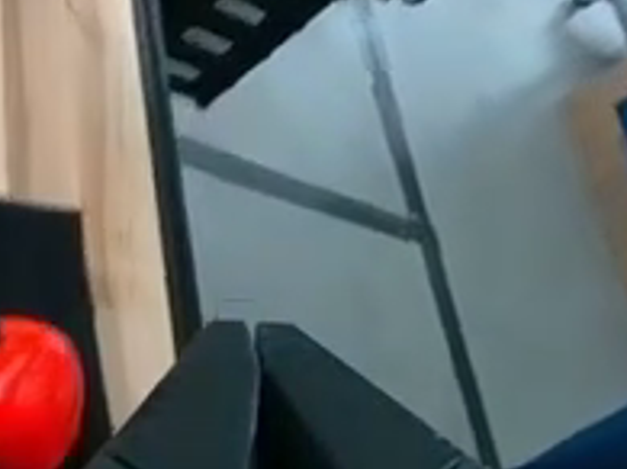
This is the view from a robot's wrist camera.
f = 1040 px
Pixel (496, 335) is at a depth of 2.6 m.
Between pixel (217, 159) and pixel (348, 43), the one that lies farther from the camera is pixel (348, 43).
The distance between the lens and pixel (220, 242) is 2.0 m.
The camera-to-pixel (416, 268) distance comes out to 2.5 m.
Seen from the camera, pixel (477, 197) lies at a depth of 2.9 m.
